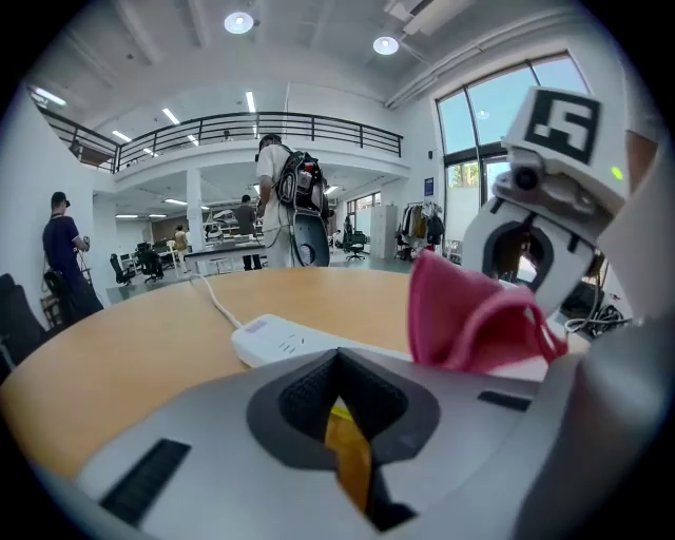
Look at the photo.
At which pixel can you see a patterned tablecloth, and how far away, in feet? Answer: not in frame
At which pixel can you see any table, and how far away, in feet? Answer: column 316, row 299, 1.1 feet
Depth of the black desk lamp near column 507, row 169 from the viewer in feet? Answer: not in the image
